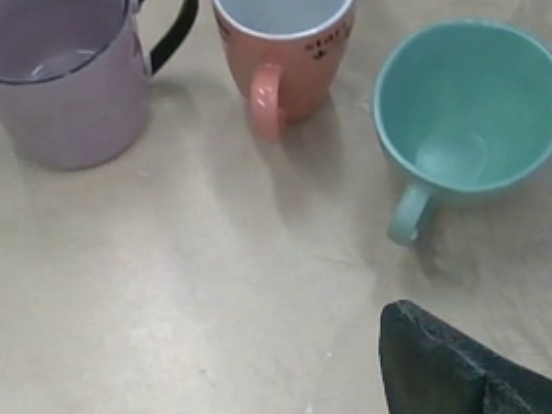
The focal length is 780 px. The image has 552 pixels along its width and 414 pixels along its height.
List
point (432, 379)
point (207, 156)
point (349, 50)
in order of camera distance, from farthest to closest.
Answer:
1. point (349, 50)
2. point (207, 156)
3. point (432, 379)

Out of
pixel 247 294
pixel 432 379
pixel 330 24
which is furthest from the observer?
pixel 247 294

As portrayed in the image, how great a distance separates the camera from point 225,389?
365 millimetres

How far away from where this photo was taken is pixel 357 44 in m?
0.460

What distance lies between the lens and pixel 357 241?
40.1 cm

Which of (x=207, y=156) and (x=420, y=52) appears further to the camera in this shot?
(x=207, y=156)

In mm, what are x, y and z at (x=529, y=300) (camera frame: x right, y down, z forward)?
(121, 45, 385)

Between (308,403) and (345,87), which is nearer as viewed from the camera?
(308,403)

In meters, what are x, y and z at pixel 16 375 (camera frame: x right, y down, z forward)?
(-0.128, 0.083, 0.369)

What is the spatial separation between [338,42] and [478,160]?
0.101 m

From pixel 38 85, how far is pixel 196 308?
132mm

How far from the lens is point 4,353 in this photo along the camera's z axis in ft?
1.228

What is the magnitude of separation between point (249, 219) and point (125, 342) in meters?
0.090

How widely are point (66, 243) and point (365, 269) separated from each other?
0.156 m

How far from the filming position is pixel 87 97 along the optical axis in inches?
14.36

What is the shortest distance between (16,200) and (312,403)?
19.3cm

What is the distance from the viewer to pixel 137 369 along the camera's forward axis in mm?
370

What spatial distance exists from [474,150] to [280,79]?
0.112 metres

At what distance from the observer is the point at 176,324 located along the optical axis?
0.381m

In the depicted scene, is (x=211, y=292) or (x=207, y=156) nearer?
(x=211, y=292)

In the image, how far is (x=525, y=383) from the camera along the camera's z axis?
0.342 ft

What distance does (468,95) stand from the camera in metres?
0.408

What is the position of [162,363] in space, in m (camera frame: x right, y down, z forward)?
(-0.055, 0.076, 0.371)
